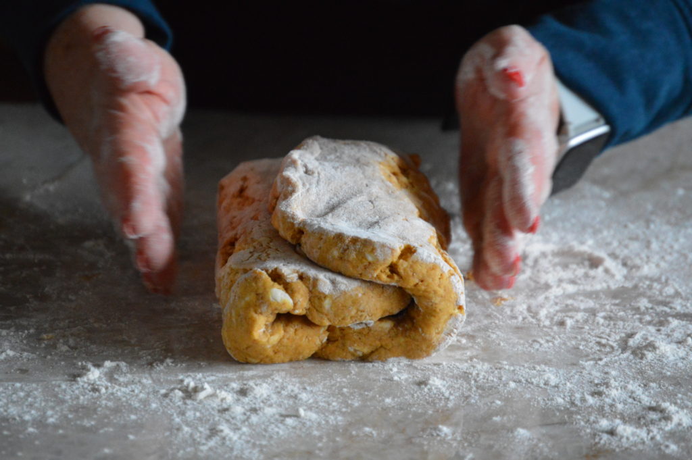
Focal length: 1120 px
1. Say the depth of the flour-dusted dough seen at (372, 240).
About 61.2 centimetres
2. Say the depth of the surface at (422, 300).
About 62.6 centimetres
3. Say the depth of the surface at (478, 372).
About 63.7 centimetres
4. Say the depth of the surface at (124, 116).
About 70.3 centimetres
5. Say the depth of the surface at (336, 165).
About 69.5 centimetres
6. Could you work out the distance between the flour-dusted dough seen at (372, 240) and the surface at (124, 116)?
About 19.4 centimetres
